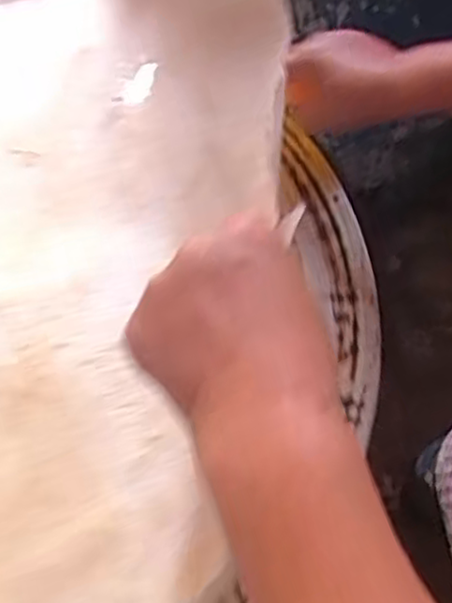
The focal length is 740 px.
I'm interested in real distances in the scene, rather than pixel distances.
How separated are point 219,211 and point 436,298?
103.0 cm

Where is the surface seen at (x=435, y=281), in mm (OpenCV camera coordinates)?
(396, -38, 1383)

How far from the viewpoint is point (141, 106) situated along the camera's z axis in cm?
54.5

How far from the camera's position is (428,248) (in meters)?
1.374

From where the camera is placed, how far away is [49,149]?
0.597 metres

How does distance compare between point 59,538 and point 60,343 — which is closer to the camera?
point 59,538

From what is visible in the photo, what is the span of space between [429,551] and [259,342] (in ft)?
2.754

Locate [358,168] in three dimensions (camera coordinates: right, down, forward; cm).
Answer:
(19.9, -19.9, 110.7)

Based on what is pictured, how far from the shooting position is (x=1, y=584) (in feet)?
1.367

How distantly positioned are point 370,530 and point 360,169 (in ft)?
3.052

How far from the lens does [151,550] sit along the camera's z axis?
0.370 metres

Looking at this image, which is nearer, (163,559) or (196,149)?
(163,559)

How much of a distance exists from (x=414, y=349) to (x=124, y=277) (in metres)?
0.977

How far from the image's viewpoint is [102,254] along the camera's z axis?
1.626 feet

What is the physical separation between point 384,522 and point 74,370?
25.8cm

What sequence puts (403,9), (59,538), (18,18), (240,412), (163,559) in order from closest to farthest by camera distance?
(240,412) → (163,559) → (59,538) → (18,18) → (403,9)

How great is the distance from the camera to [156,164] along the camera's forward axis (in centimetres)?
49.7

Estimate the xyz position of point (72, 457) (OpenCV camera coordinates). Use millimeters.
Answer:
(-87, 89, 428)

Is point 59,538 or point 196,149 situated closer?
point 59,538

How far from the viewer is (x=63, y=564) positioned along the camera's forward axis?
402 mm

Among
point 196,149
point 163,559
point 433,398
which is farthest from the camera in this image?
point 433,398

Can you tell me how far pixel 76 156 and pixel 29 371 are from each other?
18.5 cm

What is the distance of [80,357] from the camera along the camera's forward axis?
45.3 cm
